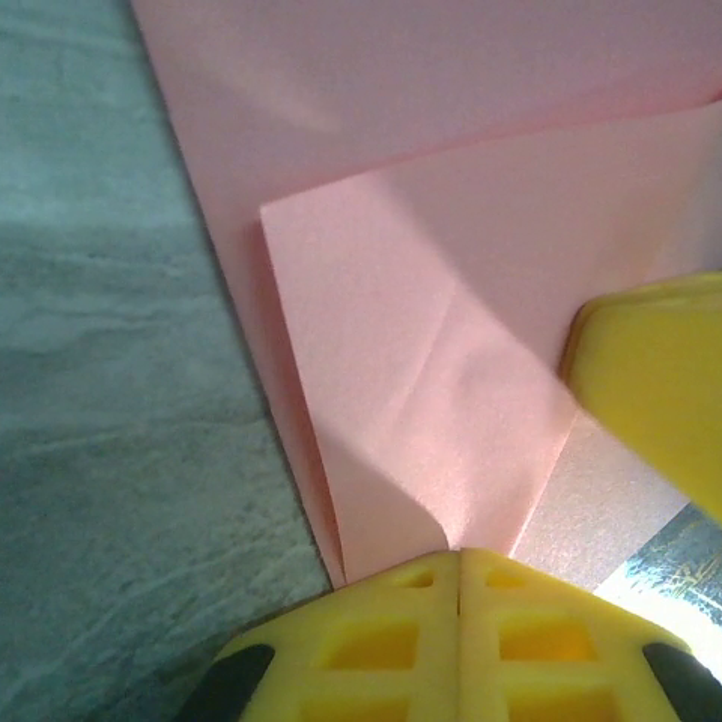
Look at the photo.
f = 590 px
Input: Horizontal and vertical move so the jaws point at the pink paper sheet at (462, 169) in centimetres? Digits only. Use signs: + is right and down.
Output: (0.1, -6.2)
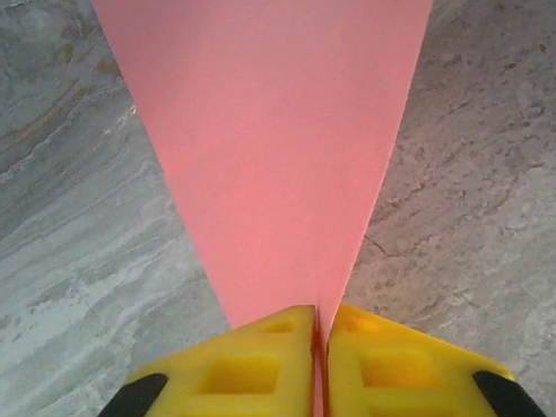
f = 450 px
Input: Horizontal and vertical move so the jaws point at the paper at (265, 28) in centimetres? Digits only. Positive means right and down.
Output: (-1.5, -5.2)
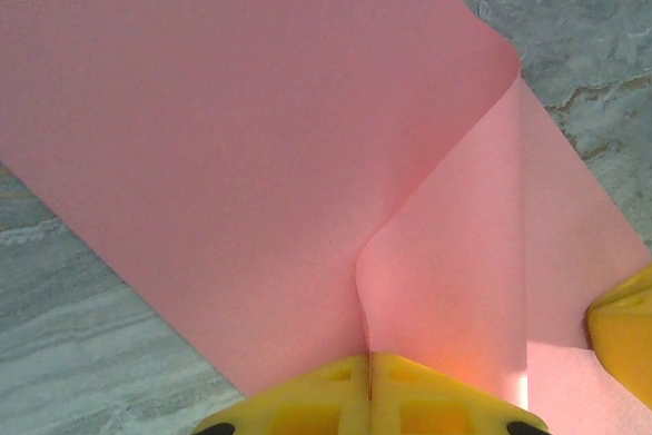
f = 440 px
Input: Horizontal and vertical move so the jaws point at the pink paper sheet at (287, 136) in centimetres? Digits only. Count right and down as positive.
Output: (-1.7, -4.7)
